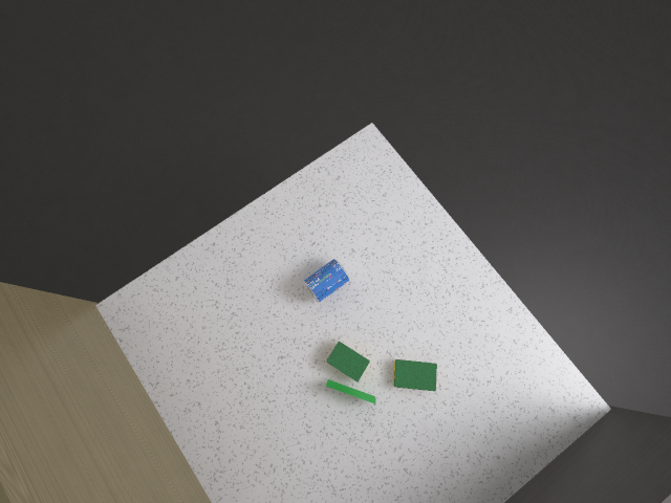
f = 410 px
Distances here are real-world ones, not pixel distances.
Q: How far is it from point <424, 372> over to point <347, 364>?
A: Around 20 cm.
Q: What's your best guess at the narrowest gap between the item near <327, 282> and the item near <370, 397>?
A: Around 20 cm.
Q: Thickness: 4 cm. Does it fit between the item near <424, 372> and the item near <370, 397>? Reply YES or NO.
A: YES.
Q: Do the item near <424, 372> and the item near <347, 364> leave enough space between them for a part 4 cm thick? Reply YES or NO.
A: YES.
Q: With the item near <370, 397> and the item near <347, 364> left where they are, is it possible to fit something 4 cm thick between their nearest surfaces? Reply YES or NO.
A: NO.
